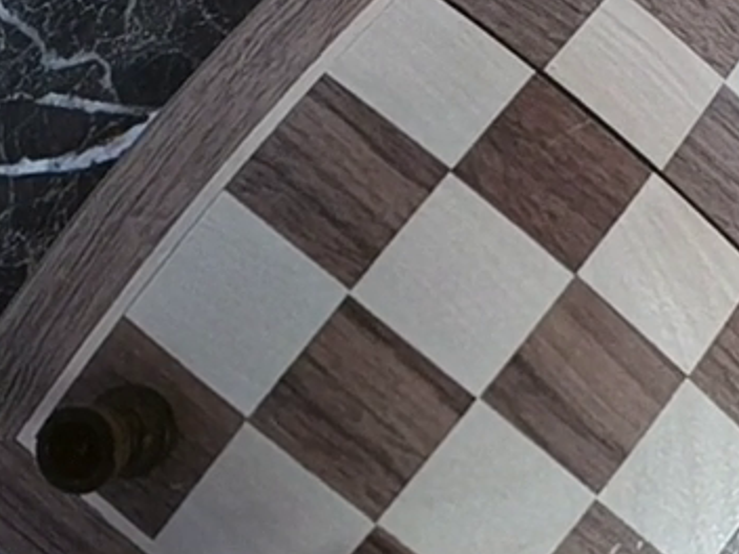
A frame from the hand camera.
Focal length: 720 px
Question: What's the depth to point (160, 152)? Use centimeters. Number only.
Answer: 13.4

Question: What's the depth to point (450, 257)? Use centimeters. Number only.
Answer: 13.3

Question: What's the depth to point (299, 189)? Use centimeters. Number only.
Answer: 13.4

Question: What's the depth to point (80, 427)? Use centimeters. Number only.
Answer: 9.9

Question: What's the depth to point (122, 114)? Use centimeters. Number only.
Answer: 16.1

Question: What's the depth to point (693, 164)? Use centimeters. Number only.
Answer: 13.7

